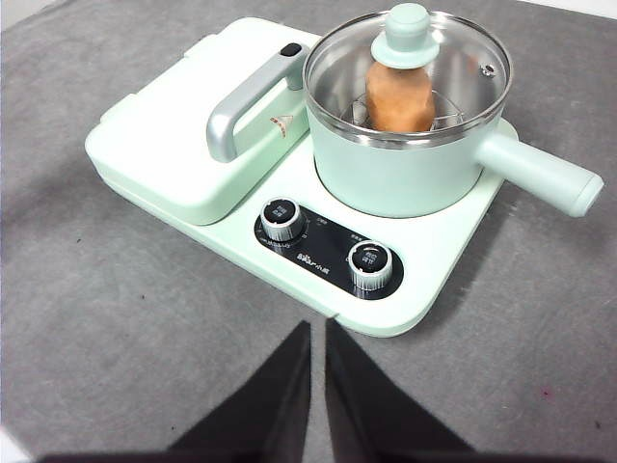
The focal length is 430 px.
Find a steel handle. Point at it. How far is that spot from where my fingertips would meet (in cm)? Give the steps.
Where the fingertips would meet: pixel (319, 334), depth ≈ 12.3 cm
Steel handle: pixel (246, 100), depth ≈ 36.3 cm
Ahead = object depth - fingertip depth = 36.3 - 12.3 = 24.0 cm
Right of the fingertips ≈ -5.9 cm
Down from the fingertips ≈ -13.8 cm
Total distance = √(ahead² + right² + down²) = √(24.0² + (-5.9)² + (-13.8)²) = 28.3 cm
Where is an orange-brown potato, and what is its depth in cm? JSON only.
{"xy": [399, 96], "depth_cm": 33.1}
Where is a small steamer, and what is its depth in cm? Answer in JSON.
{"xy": [405, 164], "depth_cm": 31.1}
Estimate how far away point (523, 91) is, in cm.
52.2
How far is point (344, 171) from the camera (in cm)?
34.3
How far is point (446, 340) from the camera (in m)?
0.358
